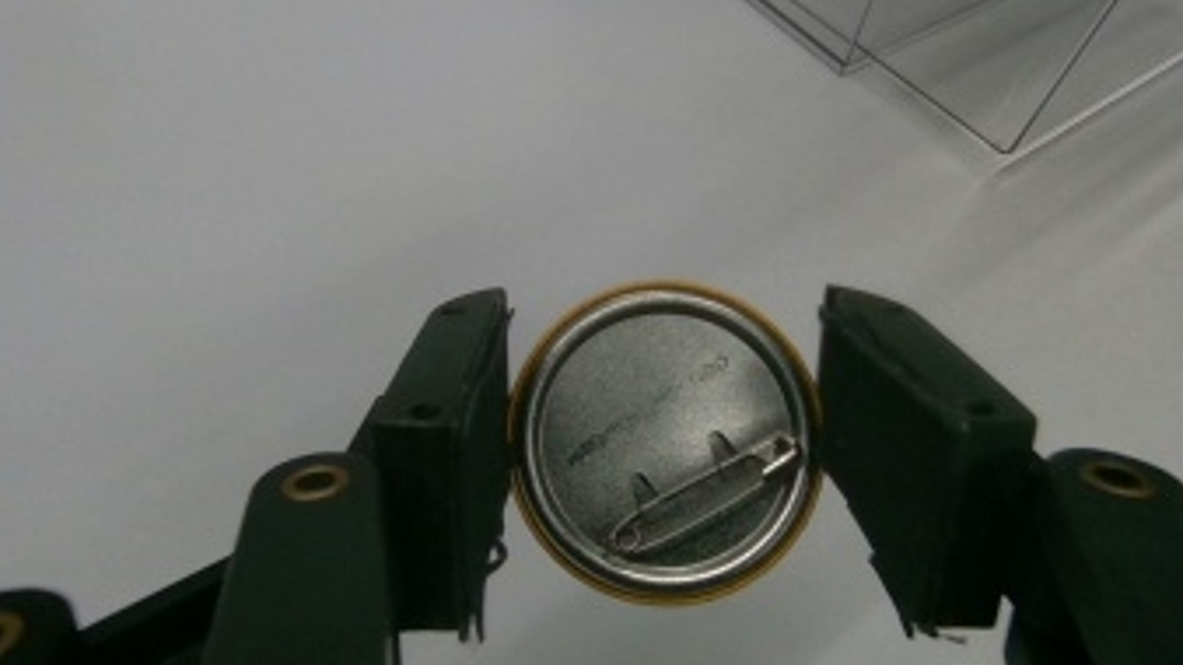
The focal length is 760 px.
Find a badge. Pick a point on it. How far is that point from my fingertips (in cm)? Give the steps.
Where the fingertips would meet: at (649, 355), depth ~ 11.4 cm
Badge: at (666, 442), depth ~ 10.1 cm
Forward = object depth - fingertip depth = 10.1 - 11.4 = -1.3 cm
Right of the fingertips ~ 0.1 cm
Down from the fingertips ~ 1.1 cm
Straight-line distance = sqrt(forward**2 + right**2 + down**2) = sqrt((-1.3)**2 + 0.1**2 + 1.1**2) = 1.7 cm
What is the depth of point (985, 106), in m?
0.266
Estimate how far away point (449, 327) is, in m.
0.093
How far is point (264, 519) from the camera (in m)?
0.064
